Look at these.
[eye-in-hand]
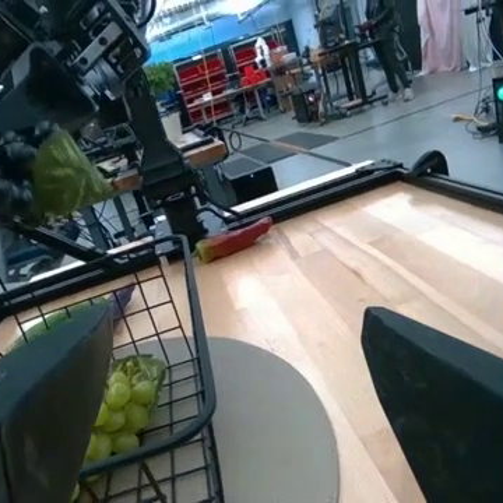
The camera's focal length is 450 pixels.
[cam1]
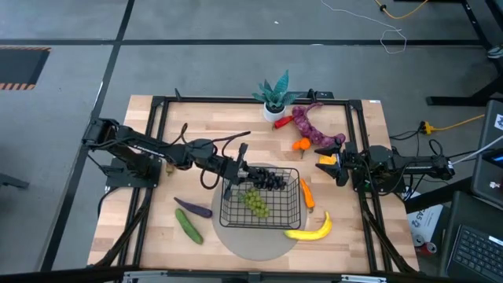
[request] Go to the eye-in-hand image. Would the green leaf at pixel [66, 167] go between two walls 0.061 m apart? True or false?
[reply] true
